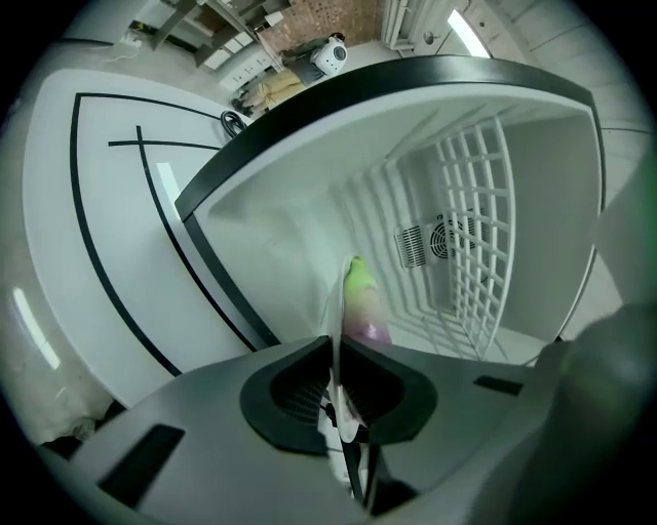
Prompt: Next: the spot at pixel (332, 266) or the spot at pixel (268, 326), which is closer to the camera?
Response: the spot at pixel (268, 326)

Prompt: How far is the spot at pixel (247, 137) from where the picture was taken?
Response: 74 mm

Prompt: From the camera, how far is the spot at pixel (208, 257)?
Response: 116 mm

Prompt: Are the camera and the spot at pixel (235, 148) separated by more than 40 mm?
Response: yep

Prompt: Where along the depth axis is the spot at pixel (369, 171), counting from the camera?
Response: 249 mm

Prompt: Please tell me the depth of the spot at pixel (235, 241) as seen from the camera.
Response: 128 mm

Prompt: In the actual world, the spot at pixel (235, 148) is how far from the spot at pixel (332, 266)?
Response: 287 mm

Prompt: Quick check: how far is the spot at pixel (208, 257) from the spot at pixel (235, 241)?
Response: 28 mm

